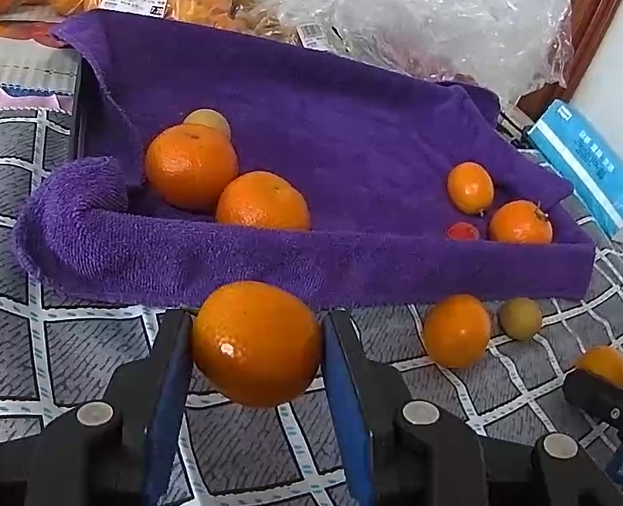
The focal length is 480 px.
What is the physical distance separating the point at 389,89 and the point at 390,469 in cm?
35.9

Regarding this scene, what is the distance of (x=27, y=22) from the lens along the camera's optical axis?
28.5 centimetres

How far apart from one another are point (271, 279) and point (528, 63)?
522mm

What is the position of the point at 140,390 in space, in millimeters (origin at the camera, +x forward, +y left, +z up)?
(84, 32, -27)

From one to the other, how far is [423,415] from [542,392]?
7.13 inches

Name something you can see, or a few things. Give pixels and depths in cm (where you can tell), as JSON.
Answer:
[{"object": "purple towel-lined tray", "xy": [342, 266], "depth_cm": 19.1}, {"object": "small red fruit", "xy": [463, 232]}, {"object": "greenish fruit", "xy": [208, 123]}]

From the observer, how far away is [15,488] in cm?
6.1

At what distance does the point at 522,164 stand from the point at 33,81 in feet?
1.179

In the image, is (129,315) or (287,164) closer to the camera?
(129,315)

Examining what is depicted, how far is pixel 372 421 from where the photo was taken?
3.18 inches

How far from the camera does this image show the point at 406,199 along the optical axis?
0.973 feet

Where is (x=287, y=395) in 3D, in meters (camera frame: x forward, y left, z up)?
(0.112, 0.005, -0.035)

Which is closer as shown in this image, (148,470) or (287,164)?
(148,470)

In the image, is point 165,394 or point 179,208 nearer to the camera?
point 165,394

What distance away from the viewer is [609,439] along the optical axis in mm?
213

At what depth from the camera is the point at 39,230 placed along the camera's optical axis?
5.65 inches

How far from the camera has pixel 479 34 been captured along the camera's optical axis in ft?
1.320

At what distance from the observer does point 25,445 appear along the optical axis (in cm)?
6.9
